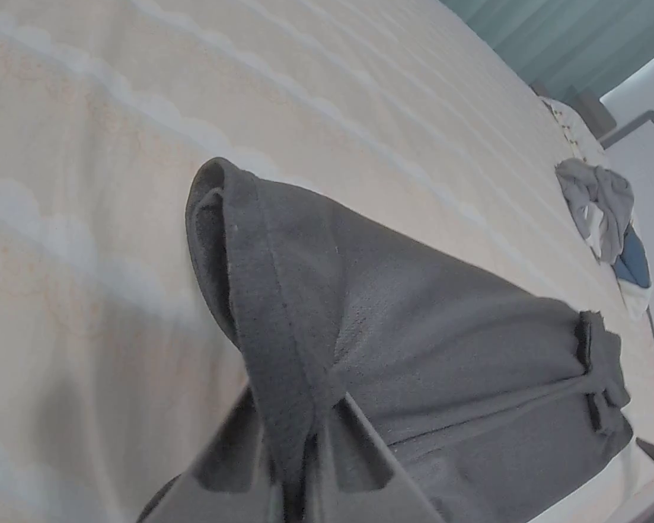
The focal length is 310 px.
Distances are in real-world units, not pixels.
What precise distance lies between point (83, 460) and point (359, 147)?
20.9cm

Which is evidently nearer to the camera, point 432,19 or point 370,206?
point 370,206

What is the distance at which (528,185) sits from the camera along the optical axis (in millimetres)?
393

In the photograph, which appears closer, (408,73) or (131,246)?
(131,246)

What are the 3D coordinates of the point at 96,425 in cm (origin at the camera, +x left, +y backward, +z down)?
(6.8, -7.4, 5.3)

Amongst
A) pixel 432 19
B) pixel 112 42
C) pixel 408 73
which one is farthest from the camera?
pixel 432 19

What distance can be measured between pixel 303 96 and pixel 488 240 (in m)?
0.194

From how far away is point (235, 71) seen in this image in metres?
0.157

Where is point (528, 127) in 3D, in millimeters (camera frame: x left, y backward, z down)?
(-474, -606, -291)

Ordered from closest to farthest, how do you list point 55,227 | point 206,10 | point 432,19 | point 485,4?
point 55,227, point 206,10, point 432,19, point 485,4

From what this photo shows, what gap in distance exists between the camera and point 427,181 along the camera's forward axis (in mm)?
227

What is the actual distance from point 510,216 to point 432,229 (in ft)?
0.528

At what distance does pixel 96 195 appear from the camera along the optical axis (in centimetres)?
9.6

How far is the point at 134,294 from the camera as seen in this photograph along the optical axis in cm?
9.6

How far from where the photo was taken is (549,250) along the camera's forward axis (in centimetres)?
35.1

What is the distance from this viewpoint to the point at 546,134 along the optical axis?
74.8cm

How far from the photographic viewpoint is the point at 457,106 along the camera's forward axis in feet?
1.128

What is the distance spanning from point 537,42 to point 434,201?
172.5 centimetres

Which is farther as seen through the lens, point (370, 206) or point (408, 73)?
point (408, 73)

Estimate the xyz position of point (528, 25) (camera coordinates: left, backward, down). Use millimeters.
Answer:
(-1036, -1098, -1099)

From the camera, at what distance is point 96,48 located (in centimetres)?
10.8

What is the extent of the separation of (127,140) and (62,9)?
4.37 inches

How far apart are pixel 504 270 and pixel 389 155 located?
0.145m
